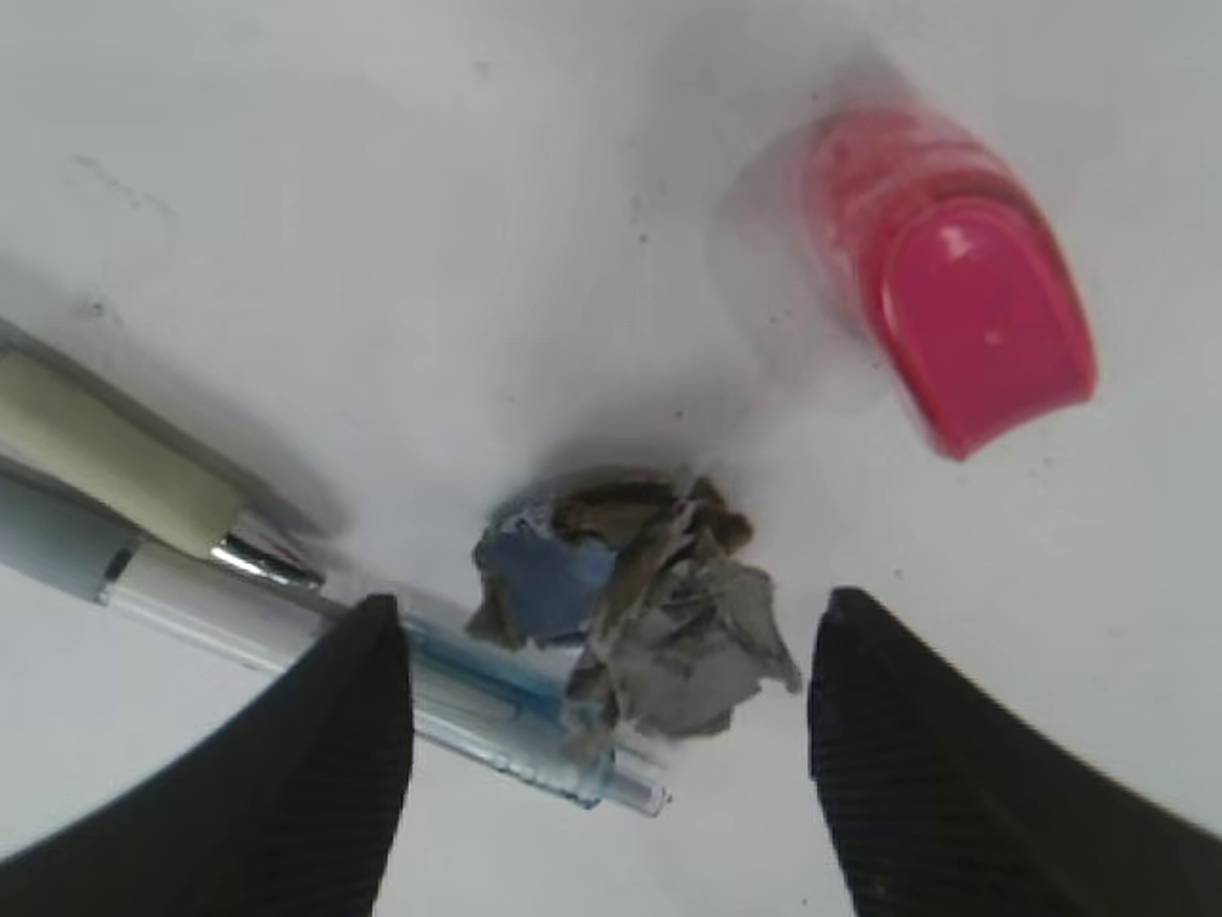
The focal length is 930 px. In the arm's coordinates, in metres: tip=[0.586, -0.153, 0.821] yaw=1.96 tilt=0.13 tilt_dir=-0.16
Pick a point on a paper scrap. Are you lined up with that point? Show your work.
Paper scrap: at (629, 600)
Where the gripper would land: (606, 618)
Error right in the image ≈ 0.002 m
Error up in the image ≈ 0.003 m
Image right, in the arm's axes = (cos(yaw), sin(yaw)) = (cos(1.96), sin(1.96)) = (-0.379, 0.925)
Image up, in the arm's axes = (-sin(yaw), cos(yaw)) = (-0.925, -0.379)
Move = error right · image right + error up · image up = 0.002 · (-0.379, 0.925) + 0.003 · (-0.925, -0.379) = (-0.004, 0.001) m
New position = tip + move = (0.586, -0.153) + (-0.004, 0.001) = (0.582, -0.152) m
Length of the move = √((-0.004)² + 0.001²) = 0.004 m
Lined up (within 0.02 m)? 0.004 < 0.02, so yes
